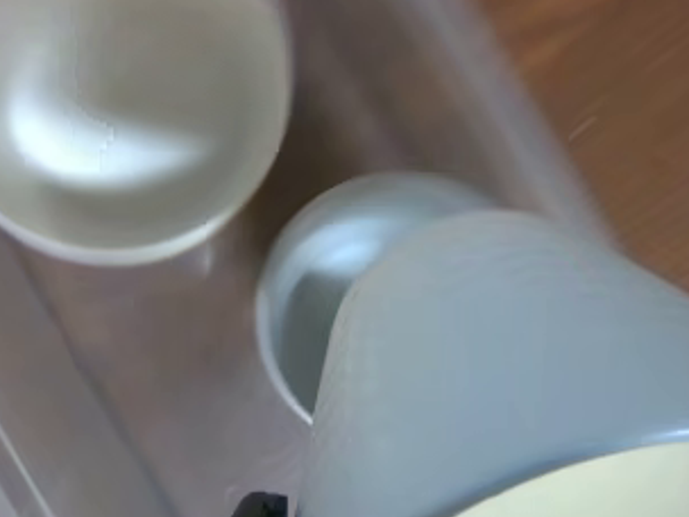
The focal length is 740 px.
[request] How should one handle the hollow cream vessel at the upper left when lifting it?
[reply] Grip it gently by the rim or sides and keep it upright.
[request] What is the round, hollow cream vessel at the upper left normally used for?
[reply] Holding food or drink.
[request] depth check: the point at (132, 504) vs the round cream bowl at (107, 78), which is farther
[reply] point at (132, 504)
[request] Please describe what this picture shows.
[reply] The picture shows a blurry close view of round, pale cups or bowls in and above a translucent container, with a brown wood-like surface to one side.
